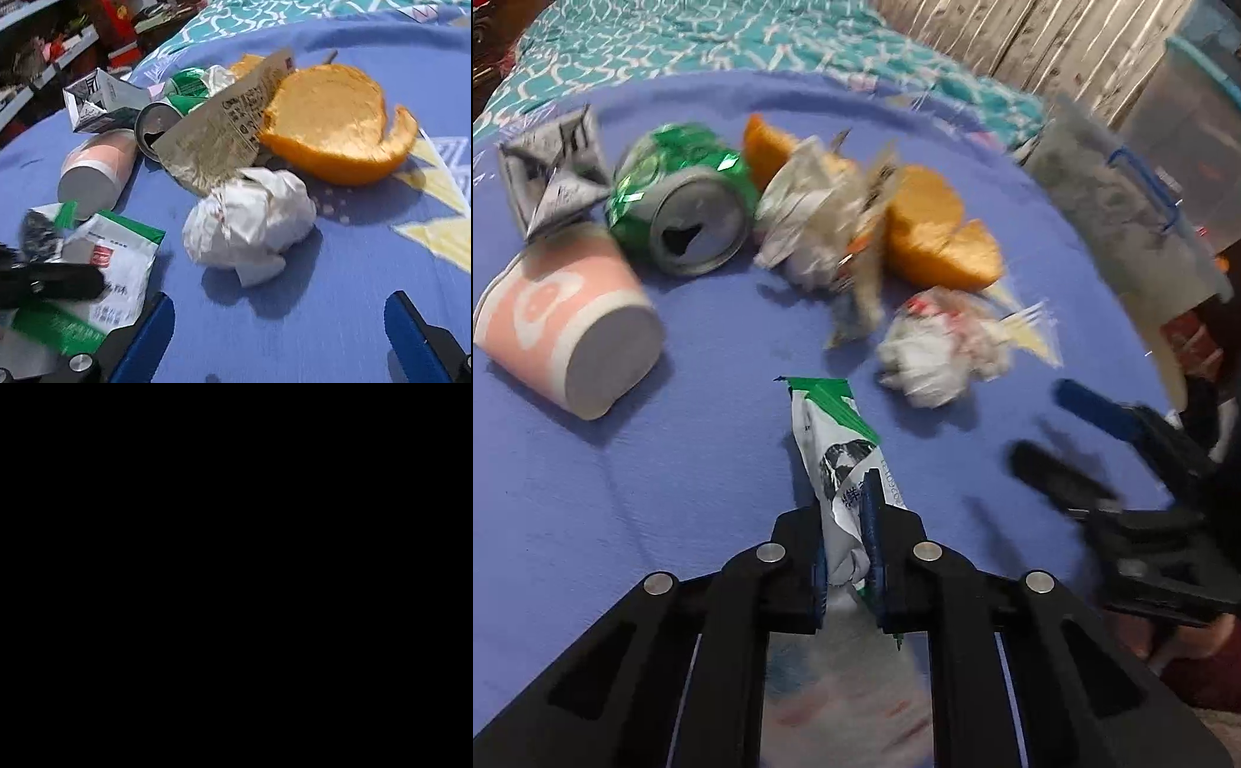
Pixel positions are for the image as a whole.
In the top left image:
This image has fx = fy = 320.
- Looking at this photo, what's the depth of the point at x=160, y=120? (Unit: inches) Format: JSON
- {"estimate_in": 10.6}
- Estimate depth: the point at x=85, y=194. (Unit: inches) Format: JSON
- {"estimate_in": 9.9}
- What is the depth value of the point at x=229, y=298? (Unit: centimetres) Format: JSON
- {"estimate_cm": 17.0}
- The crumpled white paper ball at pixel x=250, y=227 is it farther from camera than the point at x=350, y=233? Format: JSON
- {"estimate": false}
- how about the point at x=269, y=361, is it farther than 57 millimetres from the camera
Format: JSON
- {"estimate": true}
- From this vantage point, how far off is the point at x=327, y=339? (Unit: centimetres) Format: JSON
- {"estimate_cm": 13.6}
